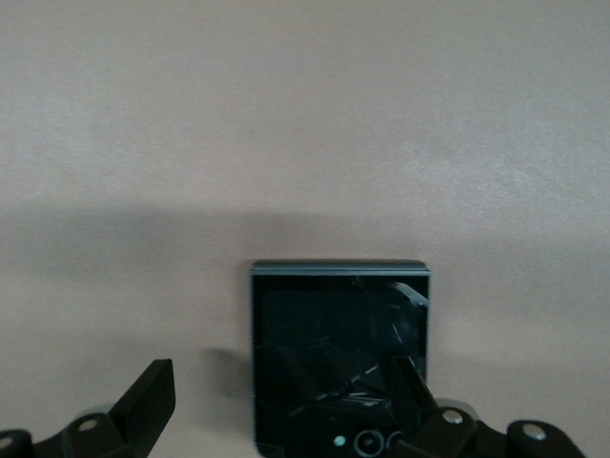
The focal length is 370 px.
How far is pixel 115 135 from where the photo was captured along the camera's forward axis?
0.158 meters

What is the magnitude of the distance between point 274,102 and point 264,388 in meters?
0.117

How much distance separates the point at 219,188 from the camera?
0.158 meters

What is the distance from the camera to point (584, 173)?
0.501 feet

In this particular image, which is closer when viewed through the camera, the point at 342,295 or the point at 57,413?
the point at 342,295

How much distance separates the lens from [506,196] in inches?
6.08

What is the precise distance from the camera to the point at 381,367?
0.146m

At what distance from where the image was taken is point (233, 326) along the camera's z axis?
16.2 cm

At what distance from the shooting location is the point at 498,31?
150 mm

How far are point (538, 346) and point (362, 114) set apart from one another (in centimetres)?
12.5

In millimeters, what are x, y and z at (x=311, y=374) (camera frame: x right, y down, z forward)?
(2, 57, 146)

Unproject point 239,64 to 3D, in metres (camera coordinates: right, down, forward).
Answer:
(-0.028, -0.070, 0.154)

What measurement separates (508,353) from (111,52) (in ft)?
0.704

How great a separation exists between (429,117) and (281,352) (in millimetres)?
113

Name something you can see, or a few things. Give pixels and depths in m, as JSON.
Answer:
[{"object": "phone", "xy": [338, 358], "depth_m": 0.145}]

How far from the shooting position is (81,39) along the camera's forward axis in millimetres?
156
